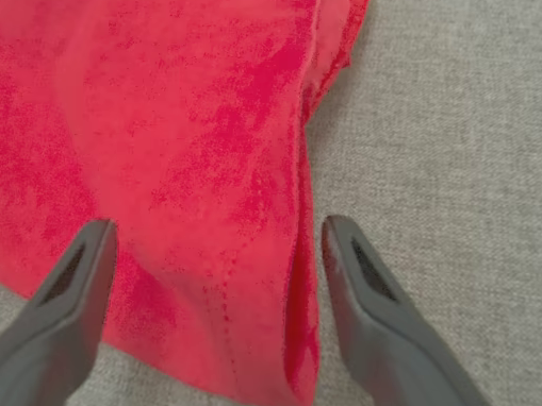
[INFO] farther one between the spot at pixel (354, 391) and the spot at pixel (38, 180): The spot at pixel (38, 180)
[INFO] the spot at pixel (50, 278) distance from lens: 9 cm
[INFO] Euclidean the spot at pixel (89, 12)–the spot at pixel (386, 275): 12 cm
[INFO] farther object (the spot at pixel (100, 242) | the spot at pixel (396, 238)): The spot at pixel (396, 238)
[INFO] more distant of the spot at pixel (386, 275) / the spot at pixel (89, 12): The spot at pixel (89, 12)
